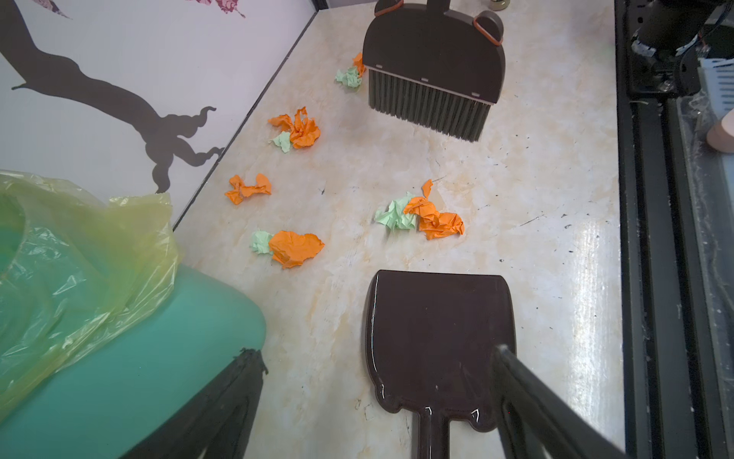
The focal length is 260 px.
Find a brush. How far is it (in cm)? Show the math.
Location: (432, 51)
Edge pixels: (363, 44), (502, 81)
Apparent size = √((502 − 363)² + (81 − 44)²) = 144 px
Real size ≈ 14.6 cm
Distance from the camera = focal length × real size ÷ apparent size = 260 × 14.6 ÷ 144 = 26.4 cm
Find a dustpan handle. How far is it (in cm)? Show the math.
Location: (432, 421)
Edge pixels: (419, 433), (449, 433)
Apparent size = 449 − 419 = 30 px
Real size ≈ 2.9 cm
Distance from the camera = focal length × real size ÷ apparent size = 260 × 2.9 ÷ 30 = 25.1 cm
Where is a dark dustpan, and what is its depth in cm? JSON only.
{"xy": [439, 319], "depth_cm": 30.7}
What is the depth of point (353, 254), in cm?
38.2
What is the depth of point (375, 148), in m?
0.462
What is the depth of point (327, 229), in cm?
41.3
